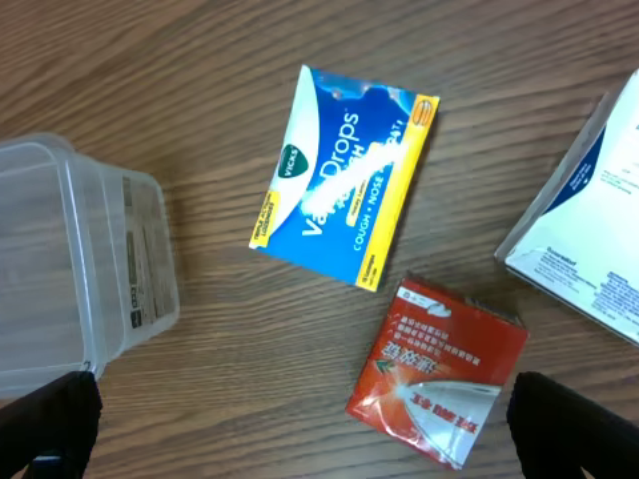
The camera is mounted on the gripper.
Q: Look at the container at (25, 288). Is the white Universal box at (617, 240) closer to the camera than that, or farther?
[1] closer
[2] farther
A: [1] closer
Q: To get the packet at (442, 358) to the white Universal box at (617, 240), which way does it have to go in the frame: down or up?
[1] up
[2] down
A: [1] up
Q: In image coordinates, is the packet at (442, 358) located right or left of the container at (25, 288)?
[1] left
[2] right
A: [2] right
Q: Which way sideways should the white Universal box at (617, 240) move so that it sits halfway across the photo horizontally?
[1] right
[2] left
A: [2] left
